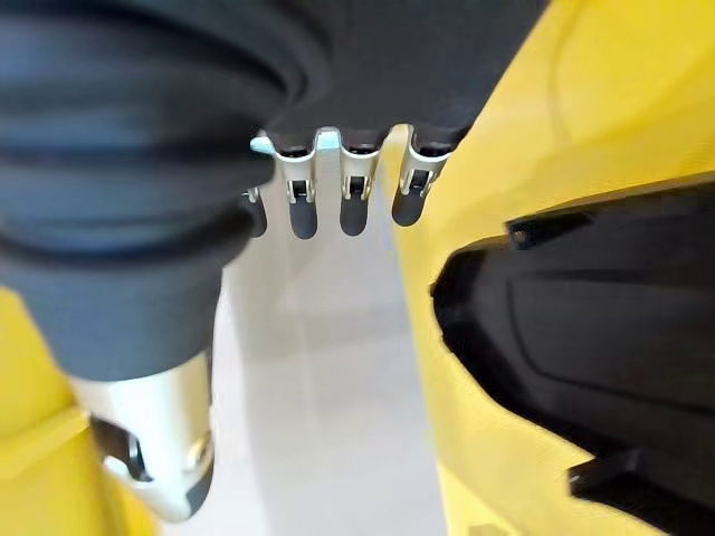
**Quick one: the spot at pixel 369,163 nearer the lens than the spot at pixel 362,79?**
no

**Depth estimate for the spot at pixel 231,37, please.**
4.5 centimetres

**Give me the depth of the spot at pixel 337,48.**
5.8 centimetres

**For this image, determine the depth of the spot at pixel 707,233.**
15.9 centimetres

